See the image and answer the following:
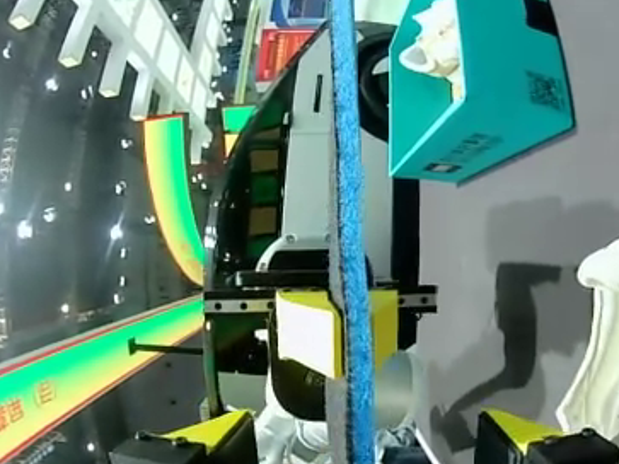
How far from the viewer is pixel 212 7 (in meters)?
7.002

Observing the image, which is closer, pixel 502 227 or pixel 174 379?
pixel 502 227

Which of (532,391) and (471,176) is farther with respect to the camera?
(471,176)

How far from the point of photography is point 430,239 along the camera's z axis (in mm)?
839

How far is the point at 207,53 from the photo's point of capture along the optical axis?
7063 millimetres

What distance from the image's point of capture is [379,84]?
272.9 cm

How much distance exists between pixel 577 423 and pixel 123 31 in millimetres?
7934

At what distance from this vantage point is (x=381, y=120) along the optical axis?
2.709 m

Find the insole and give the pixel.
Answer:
[345, 149]

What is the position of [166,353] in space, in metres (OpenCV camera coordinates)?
(-2.863, 2.241, 6.386)

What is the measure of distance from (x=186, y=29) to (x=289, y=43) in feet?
8.307

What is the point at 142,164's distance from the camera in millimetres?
6947

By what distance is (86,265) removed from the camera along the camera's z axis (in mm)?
5610

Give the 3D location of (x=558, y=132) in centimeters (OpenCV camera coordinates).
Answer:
(27.6, -12.7, 33.3)

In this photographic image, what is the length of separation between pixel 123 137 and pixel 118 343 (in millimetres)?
3921

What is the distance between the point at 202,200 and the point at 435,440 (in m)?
6.518

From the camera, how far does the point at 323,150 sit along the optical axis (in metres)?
2.648

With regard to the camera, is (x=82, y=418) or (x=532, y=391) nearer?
(x=532, y=391)
